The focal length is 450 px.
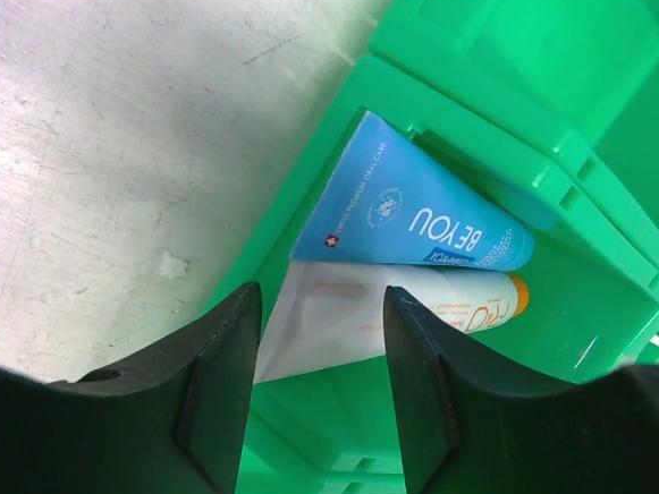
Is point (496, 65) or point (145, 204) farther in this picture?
point (496, 65)

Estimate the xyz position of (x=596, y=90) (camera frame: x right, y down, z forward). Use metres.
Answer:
(0.140, -0.083, 0.231)

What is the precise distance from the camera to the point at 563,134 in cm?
12.7

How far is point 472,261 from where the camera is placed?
186 mm

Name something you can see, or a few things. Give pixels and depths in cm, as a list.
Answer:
- green sectioned bin (605, 102): 23.9 cm

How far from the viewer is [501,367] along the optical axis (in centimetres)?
7.8

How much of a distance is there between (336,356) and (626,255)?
11.8 cm

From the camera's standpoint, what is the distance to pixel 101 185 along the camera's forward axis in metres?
0.15

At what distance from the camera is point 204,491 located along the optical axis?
8.4 cm

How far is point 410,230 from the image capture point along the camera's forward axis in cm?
15.0

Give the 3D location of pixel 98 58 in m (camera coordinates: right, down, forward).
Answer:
(-0.070, -0.057, 0.133)

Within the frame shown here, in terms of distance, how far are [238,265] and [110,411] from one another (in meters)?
0.12

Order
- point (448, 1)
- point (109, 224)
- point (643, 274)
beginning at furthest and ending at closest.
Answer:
1. point (643, 274)
2. point (109, 224)
3. point (448, 1)

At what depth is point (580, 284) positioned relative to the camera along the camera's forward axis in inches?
9.20

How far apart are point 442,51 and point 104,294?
0.15m

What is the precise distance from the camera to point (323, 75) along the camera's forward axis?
0.17m

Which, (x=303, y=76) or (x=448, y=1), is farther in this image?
(x=303, y=76)
